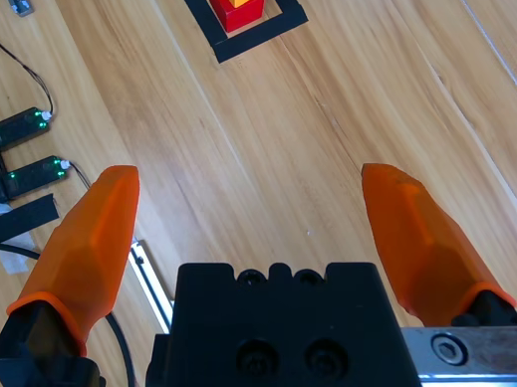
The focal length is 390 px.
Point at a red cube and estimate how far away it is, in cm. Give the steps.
Position in the image: (232, 18)
Opposite edges: (209, 1), (259, 18)
Span in the image = √((259 − 209)² + (18 − 1)²) = 53 px
Actual span ≈ 5.2 cm
Distance = focal length × actual span ÷ span in the image = 390 × 5.2 ÷ 53 = 38.3 cm
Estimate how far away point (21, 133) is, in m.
0.364
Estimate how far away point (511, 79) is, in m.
0.390
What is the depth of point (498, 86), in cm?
38.8
